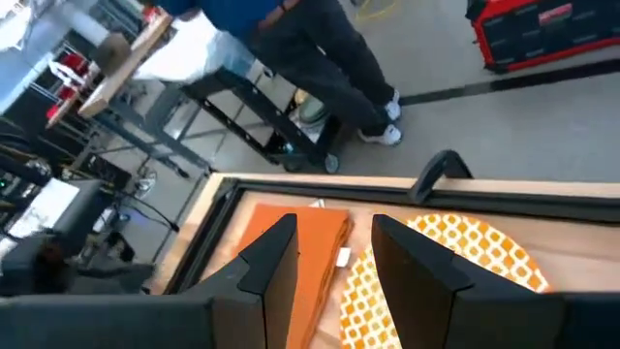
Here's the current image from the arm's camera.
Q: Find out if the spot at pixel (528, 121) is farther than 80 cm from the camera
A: yes
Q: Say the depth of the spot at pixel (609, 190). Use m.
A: 0.286 m
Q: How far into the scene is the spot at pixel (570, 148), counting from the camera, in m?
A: 1.110 m
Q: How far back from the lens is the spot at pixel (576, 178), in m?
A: 1.045 m
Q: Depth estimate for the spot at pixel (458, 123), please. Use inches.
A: 57.6 in
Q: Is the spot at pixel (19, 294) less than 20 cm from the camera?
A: no
